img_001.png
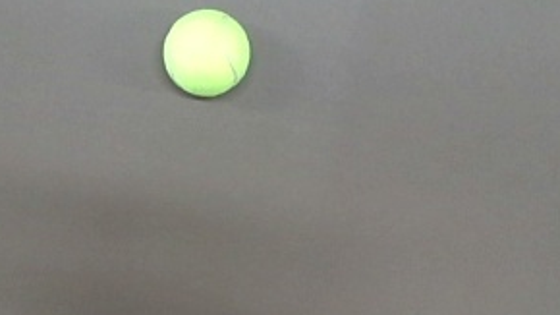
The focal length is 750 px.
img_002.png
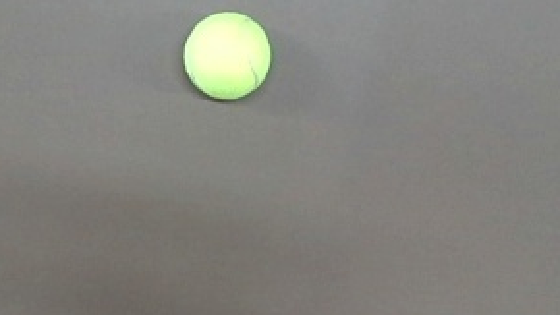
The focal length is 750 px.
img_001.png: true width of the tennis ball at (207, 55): 67 mm
